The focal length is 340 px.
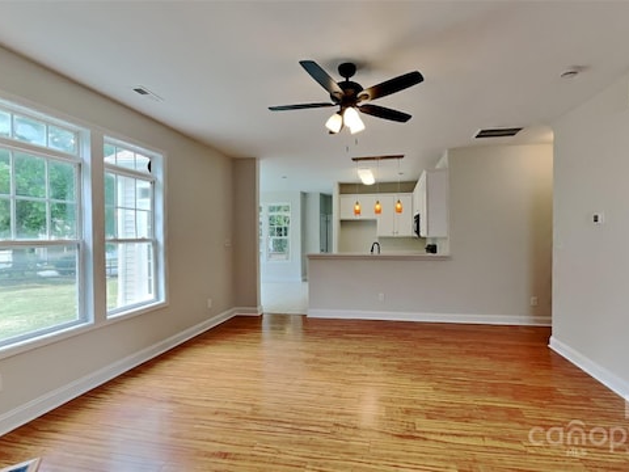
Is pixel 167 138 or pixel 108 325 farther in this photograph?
pixel 167 138

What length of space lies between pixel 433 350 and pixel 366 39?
125 inches

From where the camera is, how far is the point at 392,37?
2.12m

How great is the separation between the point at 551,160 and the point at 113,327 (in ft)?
18.5

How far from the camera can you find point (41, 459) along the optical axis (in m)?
2.12

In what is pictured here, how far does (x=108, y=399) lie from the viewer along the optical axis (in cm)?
286

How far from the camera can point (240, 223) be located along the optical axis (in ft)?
19.0

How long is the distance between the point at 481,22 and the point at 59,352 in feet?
12.5

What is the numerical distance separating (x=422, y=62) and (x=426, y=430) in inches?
101

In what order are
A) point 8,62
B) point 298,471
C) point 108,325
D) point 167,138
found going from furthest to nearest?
point 167,138
point 108,325
point 8,62
point 298,471

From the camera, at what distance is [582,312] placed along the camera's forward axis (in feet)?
10.2

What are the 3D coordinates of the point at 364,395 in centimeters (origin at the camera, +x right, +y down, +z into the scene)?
(42, 130, 273)

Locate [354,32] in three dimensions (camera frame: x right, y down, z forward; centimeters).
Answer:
(25, -126, 208)

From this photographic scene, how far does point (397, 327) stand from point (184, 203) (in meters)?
3.34

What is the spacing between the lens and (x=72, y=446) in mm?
2247

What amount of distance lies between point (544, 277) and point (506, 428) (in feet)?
10.3

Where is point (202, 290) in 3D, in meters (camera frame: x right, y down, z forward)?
(-1.55, 0.76, 4.89)

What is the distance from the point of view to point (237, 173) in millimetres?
5789

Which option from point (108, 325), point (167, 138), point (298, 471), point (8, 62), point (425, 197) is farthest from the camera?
point (425, 197)

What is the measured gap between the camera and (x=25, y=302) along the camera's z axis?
2.69 meters

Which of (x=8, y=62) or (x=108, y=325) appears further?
(x=108, y=325)

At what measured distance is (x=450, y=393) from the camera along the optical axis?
8.84ft

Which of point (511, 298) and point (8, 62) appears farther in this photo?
point (511, 298)
